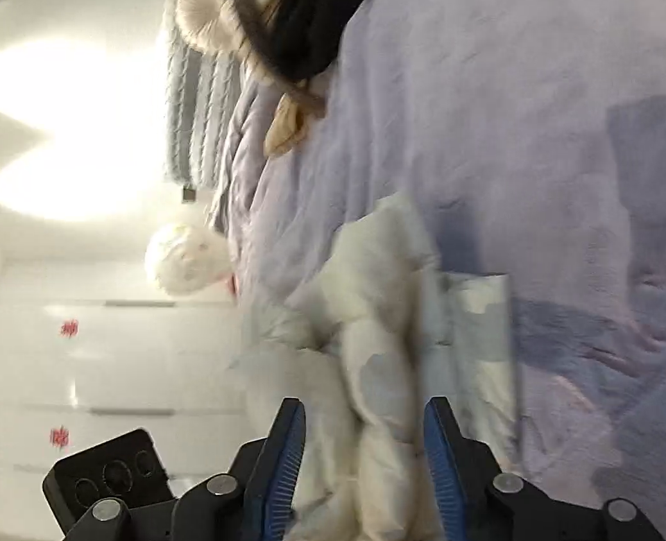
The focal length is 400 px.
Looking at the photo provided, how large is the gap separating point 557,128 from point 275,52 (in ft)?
1.583

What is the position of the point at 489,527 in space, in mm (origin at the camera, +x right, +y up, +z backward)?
(32, -54, -65)

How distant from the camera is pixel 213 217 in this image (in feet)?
5.856

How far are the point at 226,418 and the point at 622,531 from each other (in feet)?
7.590

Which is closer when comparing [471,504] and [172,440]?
[471,504]

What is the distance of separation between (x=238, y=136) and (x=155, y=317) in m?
1.511

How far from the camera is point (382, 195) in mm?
328

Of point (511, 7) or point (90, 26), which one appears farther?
point (90, 26)

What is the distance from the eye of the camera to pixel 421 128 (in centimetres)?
26.4

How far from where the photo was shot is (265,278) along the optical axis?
922 mm

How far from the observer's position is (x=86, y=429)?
1.821 meters

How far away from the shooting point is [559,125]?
149 mm

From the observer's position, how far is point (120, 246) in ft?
8.388

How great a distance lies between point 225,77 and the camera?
1583 millimetres

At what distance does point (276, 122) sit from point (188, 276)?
1868mm

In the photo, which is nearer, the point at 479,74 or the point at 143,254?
the point at 479,74

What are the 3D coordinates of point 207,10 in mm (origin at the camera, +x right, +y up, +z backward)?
(-523, 1059, -1283)

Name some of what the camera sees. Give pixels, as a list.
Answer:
- jacket (379, 386)
